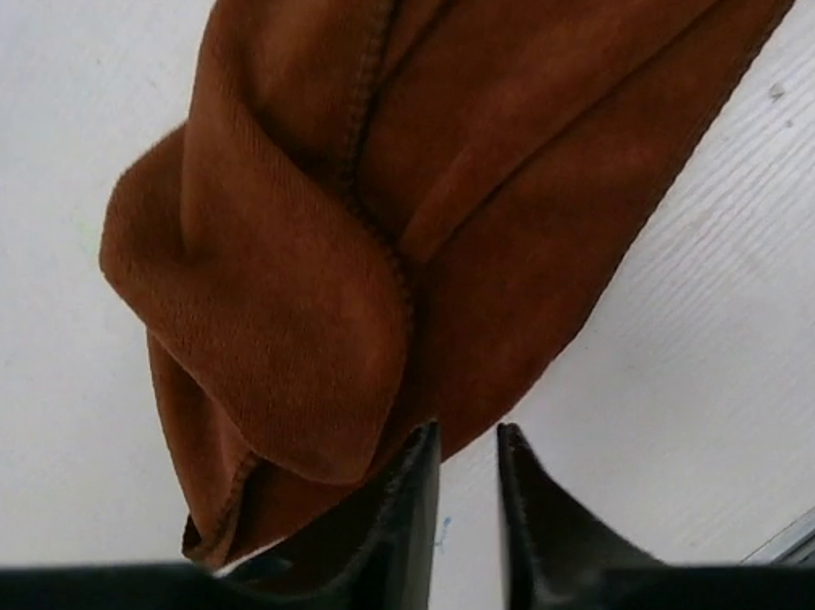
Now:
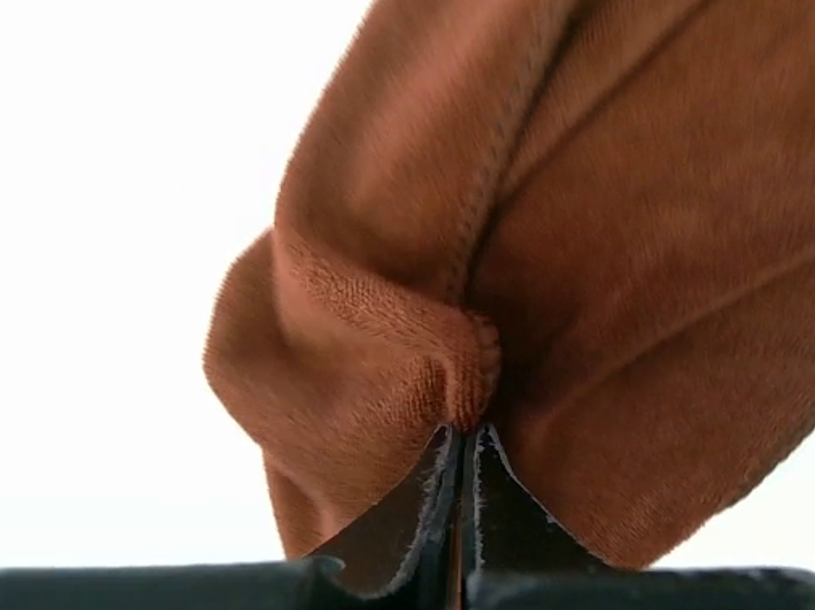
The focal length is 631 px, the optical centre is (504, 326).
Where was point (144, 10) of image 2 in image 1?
out of view
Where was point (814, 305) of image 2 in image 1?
[628, 105]
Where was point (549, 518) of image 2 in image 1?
on the gripper
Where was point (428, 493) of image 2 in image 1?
on the gripper
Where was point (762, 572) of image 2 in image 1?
on the gripper
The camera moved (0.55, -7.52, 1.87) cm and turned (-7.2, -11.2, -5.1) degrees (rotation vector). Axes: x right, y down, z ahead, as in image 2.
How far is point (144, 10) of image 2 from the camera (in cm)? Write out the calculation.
Same point in image 1: out of view, so can't triangulate
Estimated depth ~ 16.9 cm
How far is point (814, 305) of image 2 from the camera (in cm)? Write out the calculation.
Same point in image 1: (628, 105)
Lens distortion: small
Corrected for the turn = (628, 105) rotated by (7.2, 11.2, 5.1) degrees = (800, 12)
Parallax in y = 12 - 305 = -293 px
Pixels from centre = 12 - 326 = -314 px
Depth = (focal length * move down - pixels from centre * move ahead) / parallax = (631 * (-7.52) - (-314) * 1.87) / (-293) = (-4745.12 - (-587.18)) / (-293) = -4157.94 / (-293) = 14.2 cm
